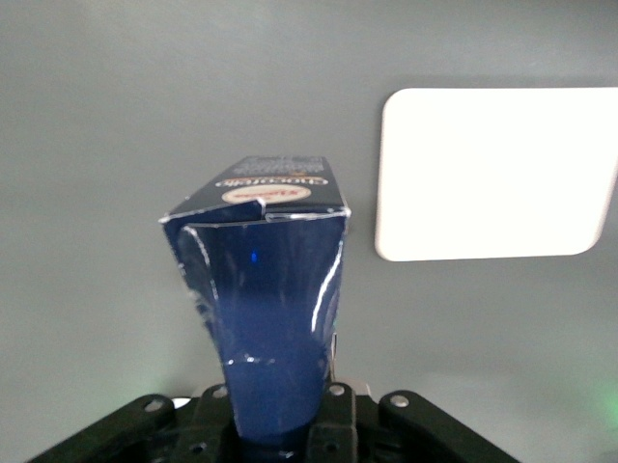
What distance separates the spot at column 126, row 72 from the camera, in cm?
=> The depth is 41.7 centimeters.
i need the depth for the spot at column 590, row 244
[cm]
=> About 52.9 centimeters from the camera.
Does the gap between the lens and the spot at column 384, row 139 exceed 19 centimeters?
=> Yes.
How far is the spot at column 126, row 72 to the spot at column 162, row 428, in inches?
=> I get 16.8 inches.
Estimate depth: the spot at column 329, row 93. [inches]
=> I'd estimate 16.9 inches.
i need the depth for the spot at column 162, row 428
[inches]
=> 4.1 inches from the camera.
